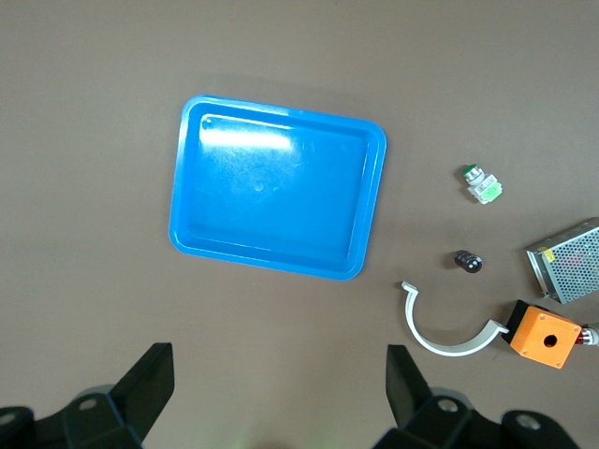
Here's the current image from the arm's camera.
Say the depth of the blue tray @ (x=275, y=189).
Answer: 62.1 centimeters.
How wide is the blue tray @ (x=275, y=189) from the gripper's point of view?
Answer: 33.3 centimeters.
